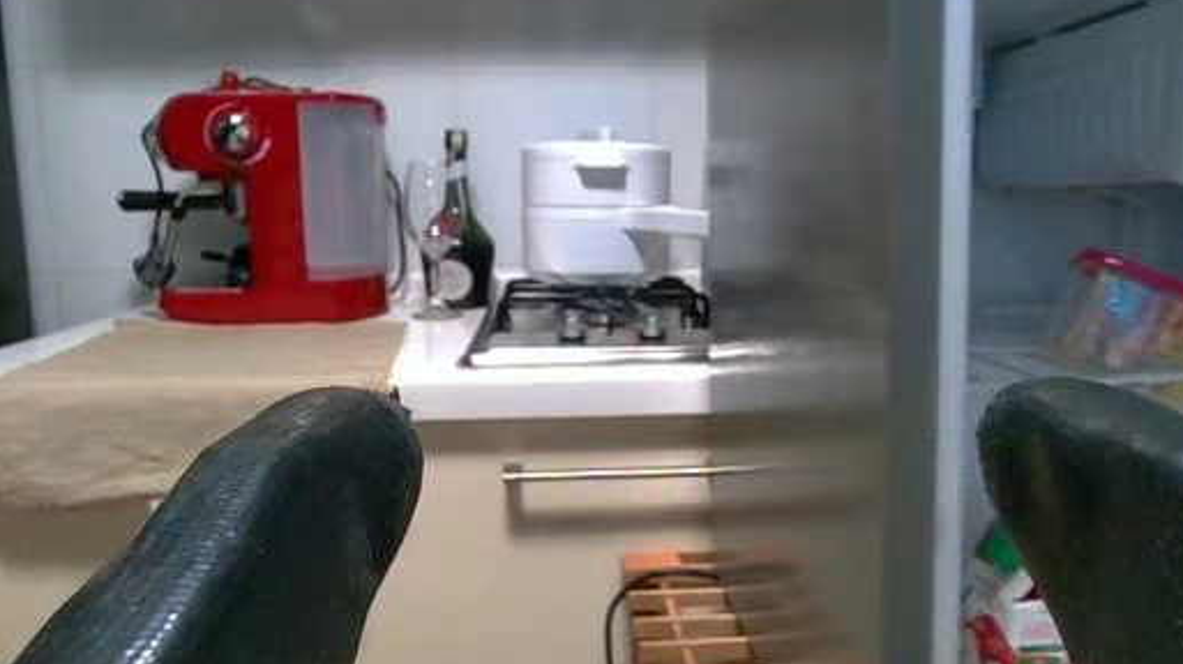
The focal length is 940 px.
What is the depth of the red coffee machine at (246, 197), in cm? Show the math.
True size ≈ 30.4 cm
Edge pixels: (118, 197), (383, 197)
Apparent size = 383 - 118 = 265 px
Distance = focal length * true size / apparent size = 940 * 30.4 / 265 = 107.8 cm
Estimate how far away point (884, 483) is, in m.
0.377
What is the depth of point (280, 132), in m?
1.001
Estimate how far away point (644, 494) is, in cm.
79.2
